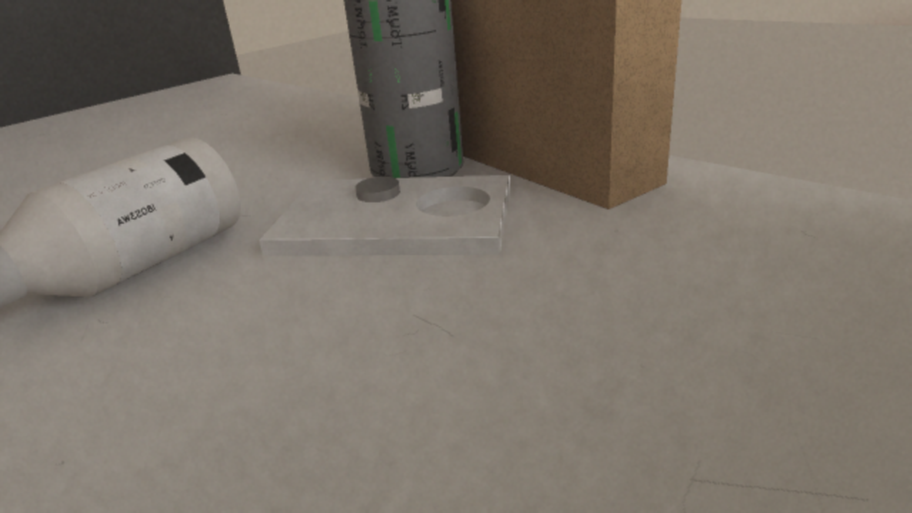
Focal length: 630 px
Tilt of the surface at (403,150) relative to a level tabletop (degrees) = 90
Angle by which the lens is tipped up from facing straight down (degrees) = 62
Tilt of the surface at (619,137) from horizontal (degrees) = 90
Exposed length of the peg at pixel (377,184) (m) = 0.006
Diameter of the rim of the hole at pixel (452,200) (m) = 0.043
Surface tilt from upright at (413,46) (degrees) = 0
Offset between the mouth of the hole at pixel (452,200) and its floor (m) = 0.009
